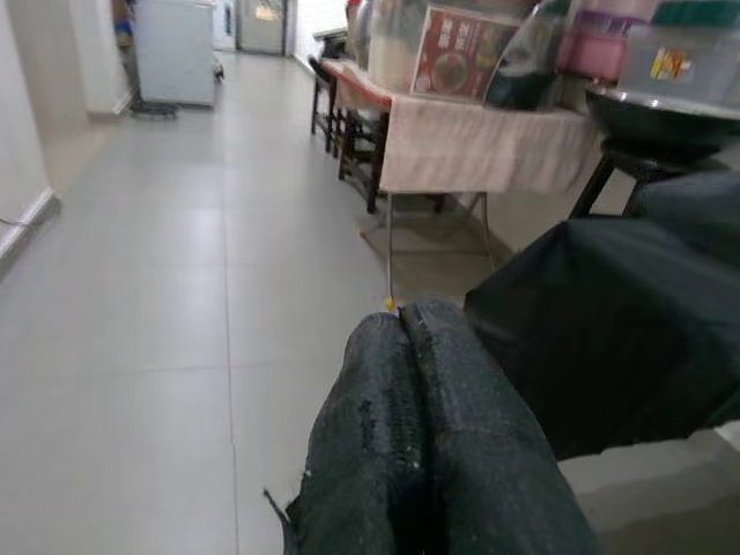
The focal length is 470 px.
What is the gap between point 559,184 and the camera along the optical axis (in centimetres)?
114.0

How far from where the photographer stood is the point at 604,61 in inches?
40.79

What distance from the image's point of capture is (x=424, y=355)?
7.3 centimetres

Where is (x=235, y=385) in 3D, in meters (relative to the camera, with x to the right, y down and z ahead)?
(-0.332, 0.253, 1.100)

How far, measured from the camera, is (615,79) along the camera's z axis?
1.018 meters

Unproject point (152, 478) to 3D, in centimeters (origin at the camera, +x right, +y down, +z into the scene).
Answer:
(-42.4, 37.7, 87.8)

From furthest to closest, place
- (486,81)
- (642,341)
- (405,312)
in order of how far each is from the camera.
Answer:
(486,81), (642,341), (405,312)

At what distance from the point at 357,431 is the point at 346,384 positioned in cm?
1.1

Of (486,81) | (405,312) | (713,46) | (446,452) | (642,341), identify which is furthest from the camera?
(486,81)

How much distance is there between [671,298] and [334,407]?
388 mm

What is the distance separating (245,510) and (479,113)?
0.921 m

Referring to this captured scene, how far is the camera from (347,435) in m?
0.064

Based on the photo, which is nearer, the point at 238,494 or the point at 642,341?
the point at 642,341

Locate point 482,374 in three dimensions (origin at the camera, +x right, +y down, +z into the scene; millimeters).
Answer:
(16, 14, 70)

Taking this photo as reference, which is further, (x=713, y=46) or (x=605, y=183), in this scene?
(x=605, y=183)

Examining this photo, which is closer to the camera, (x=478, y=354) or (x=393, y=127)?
(x=478, y=354)

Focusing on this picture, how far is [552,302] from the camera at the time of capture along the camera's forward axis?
1.523ft

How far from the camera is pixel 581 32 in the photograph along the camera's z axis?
106.7cm

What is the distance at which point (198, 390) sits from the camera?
1.071m

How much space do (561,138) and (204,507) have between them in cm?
106.5

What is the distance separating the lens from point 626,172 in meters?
0.958

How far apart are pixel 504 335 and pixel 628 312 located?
0.146m

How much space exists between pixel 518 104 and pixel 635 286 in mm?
758
